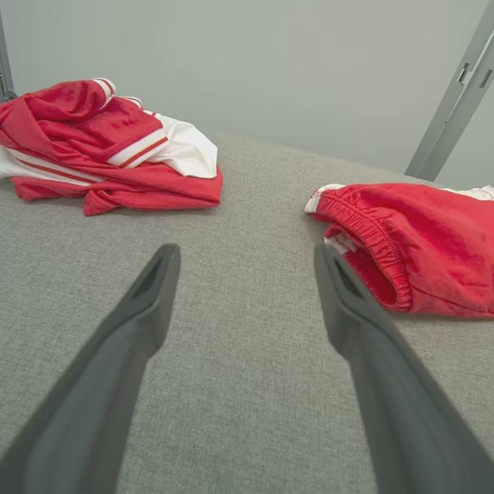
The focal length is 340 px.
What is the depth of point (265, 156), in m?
0.43
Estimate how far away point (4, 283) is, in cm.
22.0
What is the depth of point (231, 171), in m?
0.38
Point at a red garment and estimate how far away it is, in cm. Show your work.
Location: (82, 129)
Opposite edges: (100, 79), (109, 210)
Apparent span = √((109 − 100)² + (210 − 79)²) = 131 px
Real span ≈ 11.6 cm
Distance from the camera = focal length × real span / apparent span = 340 × 11.6 / 131 = 30.1 cm
